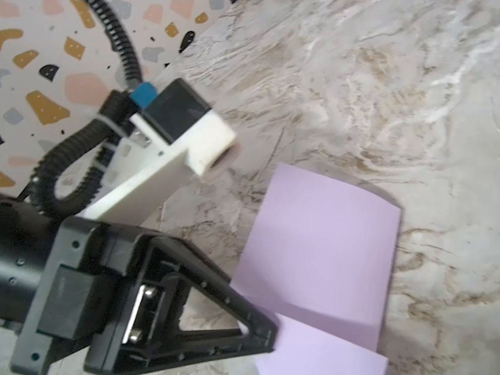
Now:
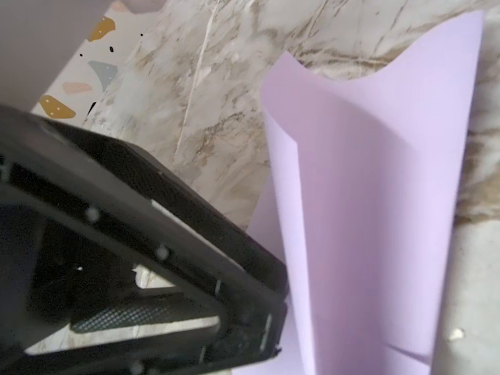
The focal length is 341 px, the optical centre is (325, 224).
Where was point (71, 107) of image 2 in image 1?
[14, 178]
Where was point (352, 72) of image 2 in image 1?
hidden
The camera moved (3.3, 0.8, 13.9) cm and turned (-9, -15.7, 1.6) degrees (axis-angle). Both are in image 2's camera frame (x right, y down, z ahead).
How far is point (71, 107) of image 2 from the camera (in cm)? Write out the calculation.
Same point in image 1: (14, 178)
Lens distortion: small, but non-square pixels can throw off triangulation
Depth ≈ 48.3 cm
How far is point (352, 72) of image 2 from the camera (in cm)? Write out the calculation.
Same point in image 1: hidden, so can't triangulate
Depth ≈ 15.7 cm
